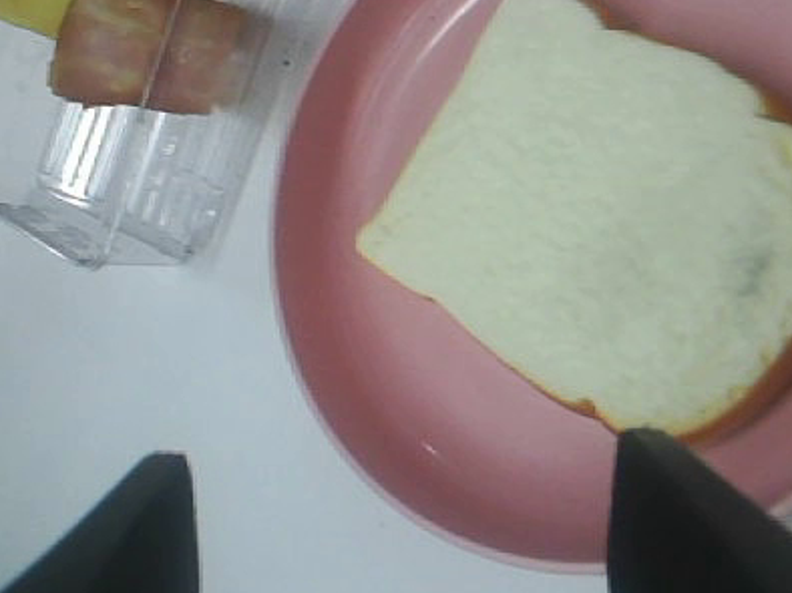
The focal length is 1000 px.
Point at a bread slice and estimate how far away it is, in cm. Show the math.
Position in the image: (606, 204)
Endpoints: (523, 375), (712, 62)
Size in pixels = sqrt((712 - 523)^2 + (375 - 62)^2) = 366 px
Physical size: about 9.9 cm
Distance = focal length * physical size / size in pixels = 1000 * 9.9 / 366 = 27.0 cm
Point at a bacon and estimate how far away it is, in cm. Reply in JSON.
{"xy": [117, 17], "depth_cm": 33.7}
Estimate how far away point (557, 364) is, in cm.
27.8
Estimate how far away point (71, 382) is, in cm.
44.4
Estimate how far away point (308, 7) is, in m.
0.390
